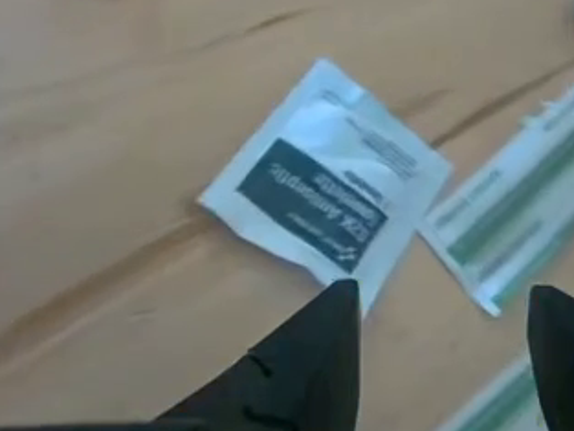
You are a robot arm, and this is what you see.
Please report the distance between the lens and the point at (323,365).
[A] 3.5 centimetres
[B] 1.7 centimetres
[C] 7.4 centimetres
[C] 7.4 centimetres
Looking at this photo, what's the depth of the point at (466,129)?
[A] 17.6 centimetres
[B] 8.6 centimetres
[A] 17.6 centimetres
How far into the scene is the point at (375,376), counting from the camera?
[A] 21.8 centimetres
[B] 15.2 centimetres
[B] 15.2 centimetres
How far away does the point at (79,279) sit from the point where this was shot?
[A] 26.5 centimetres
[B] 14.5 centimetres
[B] 14.5 centimetres
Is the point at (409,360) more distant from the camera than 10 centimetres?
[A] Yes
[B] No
[A] Yes
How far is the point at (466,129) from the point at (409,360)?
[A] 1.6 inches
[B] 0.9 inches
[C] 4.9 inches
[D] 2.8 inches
[D] 2.8 inches
